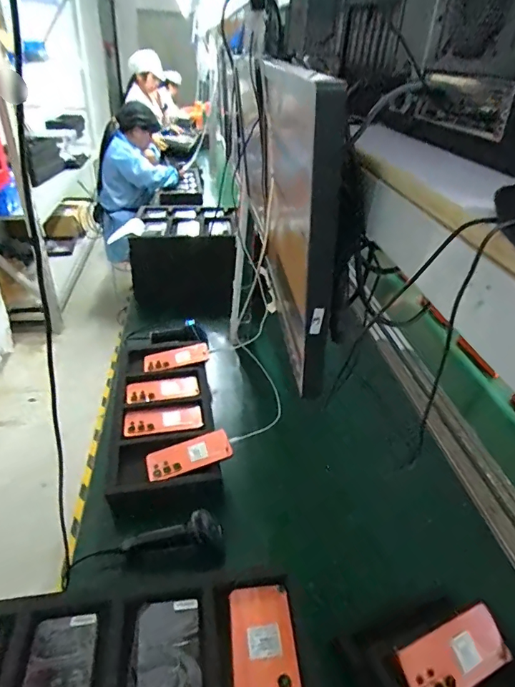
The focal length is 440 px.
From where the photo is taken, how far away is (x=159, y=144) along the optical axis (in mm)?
2488

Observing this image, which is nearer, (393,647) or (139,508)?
(393,647)

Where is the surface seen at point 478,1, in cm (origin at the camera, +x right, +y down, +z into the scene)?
(18.8, -29.1, 37.8)

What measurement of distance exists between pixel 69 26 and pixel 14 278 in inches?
50.39

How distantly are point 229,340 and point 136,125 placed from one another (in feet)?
4.400

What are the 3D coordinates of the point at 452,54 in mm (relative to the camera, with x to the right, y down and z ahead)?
(185, -275, 421)

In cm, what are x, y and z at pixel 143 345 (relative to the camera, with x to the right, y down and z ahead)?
(-33.6, 0.5, 130.8)

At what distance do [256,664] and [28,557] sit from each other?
4.985 feet

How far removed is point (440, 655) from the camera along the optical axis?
2.030 feet

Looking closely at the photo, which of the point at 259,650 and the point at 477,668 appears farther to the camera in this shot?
the point at 477,668

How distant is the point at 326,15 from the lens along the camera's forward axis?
27.47 inches

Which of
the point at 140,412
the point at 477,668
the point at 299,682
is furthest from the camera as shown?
the point at 140,412

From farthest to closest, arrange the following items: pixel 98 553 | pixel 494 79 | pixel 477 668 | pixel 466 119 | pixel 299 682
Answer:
pixel 98 553 > pixel 477 668 > pixel 299 682 > pixel 466 119 > pixel 494 79

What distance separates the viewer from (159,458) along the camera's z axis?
0.897m

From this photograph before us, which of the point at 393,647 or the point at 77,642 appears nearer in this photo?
the point at 77,642

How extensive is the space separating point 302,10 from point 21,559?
1941mm

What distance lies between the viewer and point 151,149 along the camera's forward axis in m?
2.423

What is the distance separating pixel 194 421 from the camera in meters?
1.006

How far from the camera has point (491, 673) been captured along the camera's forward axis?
0.612 m

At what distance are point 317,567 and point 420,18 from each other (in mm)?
730

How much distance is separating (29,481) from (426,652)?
1.668 metres

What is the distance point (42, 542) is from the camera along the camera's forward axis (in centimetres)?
173.0

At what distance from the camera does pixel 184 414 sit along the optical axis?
102.6cm
